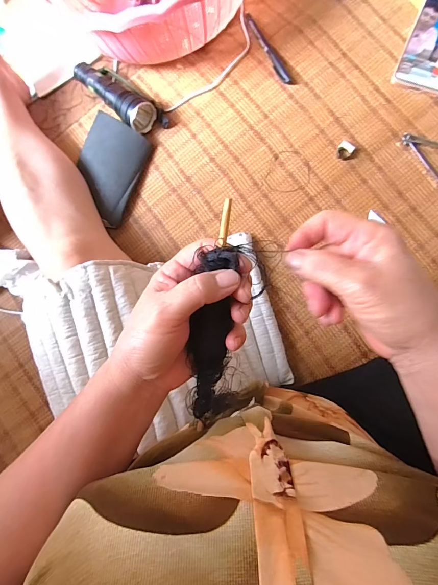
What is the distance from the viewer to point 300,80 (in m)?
0.510

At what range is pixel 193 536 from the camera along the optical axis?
0.600ft

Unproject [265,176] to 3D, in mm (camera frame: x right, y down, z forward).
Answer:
(71, -175, 504)

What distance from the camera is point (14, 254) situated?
1.697 feet

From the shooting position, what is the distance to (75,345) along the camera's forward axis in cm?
36.3

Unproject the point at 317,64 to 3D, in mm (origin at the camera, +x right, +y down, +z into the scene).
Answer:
(152, -350, 511)

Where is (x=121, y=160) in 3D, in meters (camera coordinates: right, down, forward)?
(-0.150, -0.203, 0.512)

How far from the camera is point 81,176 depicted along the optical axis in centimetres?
50.6

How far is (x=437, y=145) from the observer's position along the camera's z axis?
483mm

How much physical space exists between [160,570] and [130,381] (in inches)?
4.26

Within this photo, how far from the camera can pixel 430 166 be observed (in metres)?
0.476

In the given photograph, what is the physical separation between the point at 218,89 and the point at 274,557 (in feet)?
1.898

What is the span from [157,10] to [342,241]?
0.391 metres

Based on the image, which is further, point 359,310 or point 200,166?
point 200,166

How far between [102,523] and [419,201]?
529 millimetres

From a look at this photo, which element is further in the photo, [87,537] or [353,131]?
[353,131]

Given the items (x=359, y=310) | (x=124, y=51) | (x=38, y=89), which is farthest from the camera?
(x=38, y=89)

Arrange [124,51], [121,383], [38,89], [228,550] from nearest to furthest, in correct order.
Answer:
1. [228,550]
2. [121,383]
3. [124,51]
4. [38,89]

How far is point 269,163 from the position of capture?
0.506 m

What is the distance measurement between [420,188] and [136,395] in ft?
1.579

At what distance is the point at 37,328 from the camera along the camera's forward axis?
384 millimetres

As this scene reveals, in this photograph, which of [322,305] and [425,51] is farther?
[425,51]

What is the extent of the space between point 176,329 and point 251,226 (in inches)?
12.45
